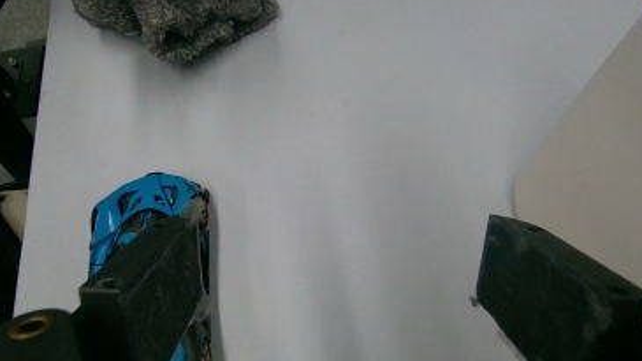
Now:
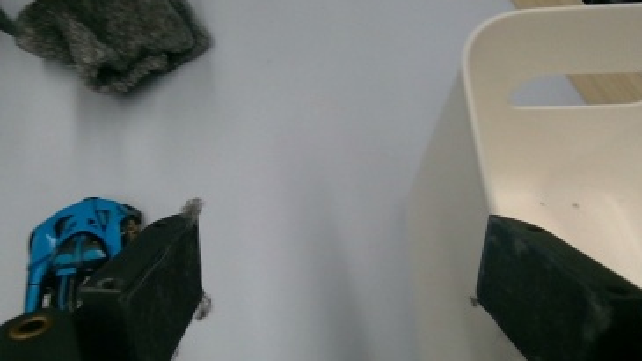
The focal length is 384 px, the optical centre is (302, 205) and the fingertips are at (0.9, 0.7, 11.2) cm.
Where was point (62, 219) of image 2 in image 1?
[125, 195]
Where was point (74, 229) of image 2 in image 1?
[139, 206]
